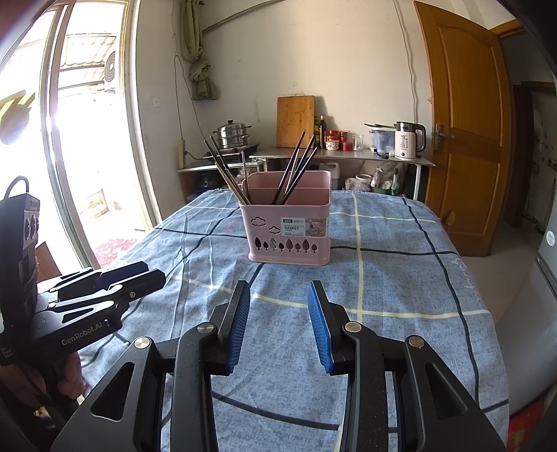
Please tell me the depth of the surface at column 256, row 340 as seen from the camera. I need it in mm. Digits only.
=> 239
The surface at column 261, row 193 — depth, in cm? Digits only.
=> 37.2
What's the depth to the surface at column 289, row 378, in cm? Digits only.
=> 19.0
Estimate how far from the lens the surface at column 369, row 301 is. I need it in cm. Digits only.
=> 27.1
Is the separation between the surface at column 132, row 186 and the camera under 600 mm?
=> no
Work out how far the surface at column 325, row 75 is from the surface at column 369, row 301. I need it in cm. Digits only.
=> 170.9
